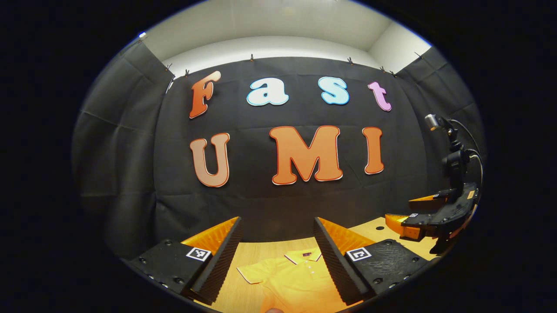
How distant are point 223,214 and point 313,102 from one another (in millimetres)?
918

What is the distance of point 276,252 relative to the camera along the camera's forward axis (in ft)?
1.845

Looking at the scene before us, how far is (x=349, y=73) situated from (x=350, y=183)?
3.155 feet

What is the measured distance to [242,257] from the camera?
0.510 metres

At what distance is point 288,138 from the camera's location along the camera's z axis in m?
0.728

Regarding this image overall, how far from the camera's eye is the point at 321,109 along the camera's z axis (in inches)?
29.94

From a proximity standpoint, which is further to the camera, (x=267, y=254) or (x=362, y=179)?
(x=362, y=179)

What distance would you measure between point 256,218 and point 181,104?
3.400 feet

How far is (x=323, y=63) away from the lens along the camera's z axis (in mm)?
809

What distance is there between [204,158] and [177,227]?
1.875ft

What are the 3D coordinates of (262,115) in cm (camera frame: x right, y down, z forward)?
(-8.7, -28.2, 74.8)

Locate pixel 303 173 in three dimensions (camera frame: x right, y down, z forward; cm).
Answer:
(13.1, 8.0, 71.5)

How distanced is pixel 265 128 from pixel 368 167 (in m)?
0.680

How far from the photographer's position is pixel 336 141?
73.8 centimetres

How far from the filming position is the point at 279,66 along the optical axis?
78.7 cm

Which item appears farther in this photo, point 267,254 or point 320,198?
point 320,198

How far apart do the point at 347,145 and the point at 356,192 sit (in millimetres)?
325

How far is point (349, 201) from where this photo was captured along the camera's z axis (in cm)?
72.0

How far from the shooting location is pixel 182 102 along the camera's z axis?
776mm

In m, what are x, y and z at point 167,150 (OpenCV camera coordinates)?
(-0.741, -0.072, 0.715)

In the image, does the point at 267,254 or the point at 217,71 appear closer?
the point at 267,254
